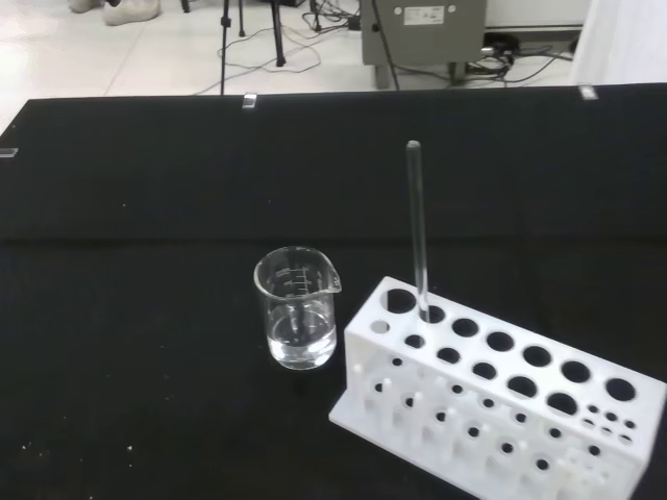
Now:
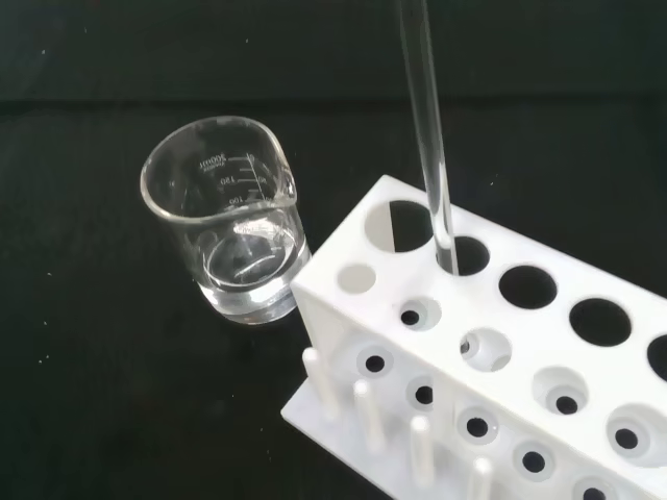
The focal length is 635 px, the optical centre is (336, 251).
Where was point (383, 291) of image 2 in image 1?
[394, 332]
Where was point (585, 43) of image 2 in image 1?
[481, 206]
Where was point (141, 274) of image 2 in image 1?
[223, 344]
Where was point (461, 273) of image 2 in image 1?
[431, 322]
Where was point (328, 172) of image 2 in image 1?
hidden
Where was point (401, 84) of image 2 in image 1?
[373, 229]
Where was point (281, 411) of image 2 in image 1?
[328, 415]
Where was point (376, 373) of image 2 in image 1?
[381, 392]
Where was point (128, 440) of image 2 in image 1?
[235, 438]
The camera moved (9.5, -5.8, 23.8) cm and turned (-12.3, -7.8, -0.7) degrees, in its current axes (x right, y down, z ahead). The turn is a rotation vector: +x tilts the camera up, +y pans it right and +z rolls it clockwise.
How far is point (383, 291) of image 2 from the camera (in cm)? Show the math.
In image 1: (394, 332)
Lens distortion: small
Without the rotation = (394, 332) rotated by (12.3, 7.8, 0.7) degrees = (483, 196)
Shift in x = 483 - 383 = 100 px
Pixels from centre = 483 - 336 = 147 px
Depth = (focal length * move right - pixels from centre * move ahead) / shift = (635 * 9.5 - 147 * 23.8) / 100 = (6032.5 - 3498.6) / 100 = 2533.9 / 100 = 25.3 cm
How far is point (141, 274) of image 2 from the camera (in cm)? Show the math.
In image 1: (223, 344)
Lens distortion: small
Without the rotation = (223, 344) rotated by (12.3, 7.8, 0.7) degrees = (311, 206)
Shift in x = 311 - 141 = 170 px
Pixels from centre = 311 - 336 = -25 px
Depth = (focal length * move right - pixels from centre * move ahead) / shift = (635 * 9.5 - (-25) * 23.8) / 170 = (6032.5 - (-595)) / 170 = 6627.5 / 170 = 39.0 cm
